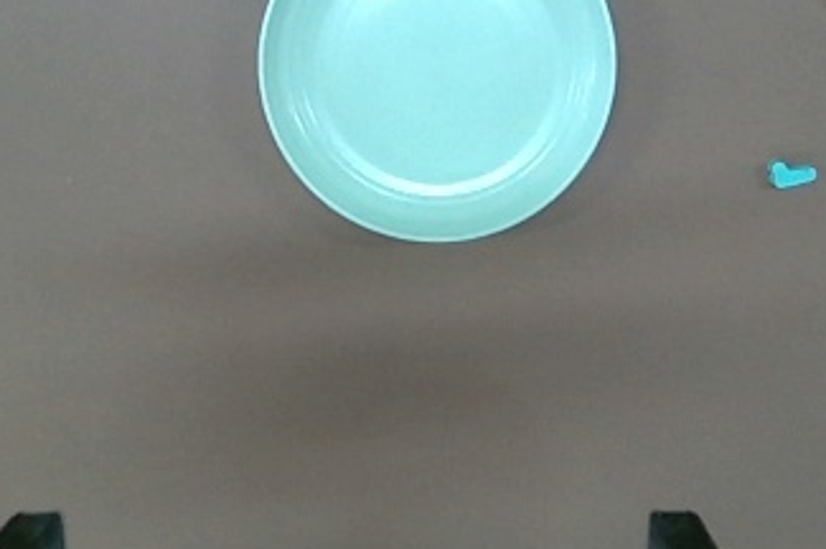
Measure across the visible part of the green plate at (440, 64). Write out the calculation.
Physical span ≈ 19.8 cm
Opposite edges: (257, 64), (616, 64)
Span in the image = 616 - 257 = 359 px
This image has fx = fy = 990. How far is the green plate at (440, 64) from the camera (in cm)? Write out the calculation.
Distance from the camera = focal length · physical span / span in the image = 990 · 19.8 / 359 = 54.6 cm
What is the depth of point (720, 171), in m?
0.580
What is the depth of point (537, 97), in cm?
56.4
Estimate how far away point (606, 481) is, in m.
0.611
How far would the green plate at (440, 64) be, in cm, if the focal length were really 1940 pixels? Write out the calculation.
Distance from the camera = focal length · physical span / span in the image = 1940 · 19.8 / 359 = 107.0 cm
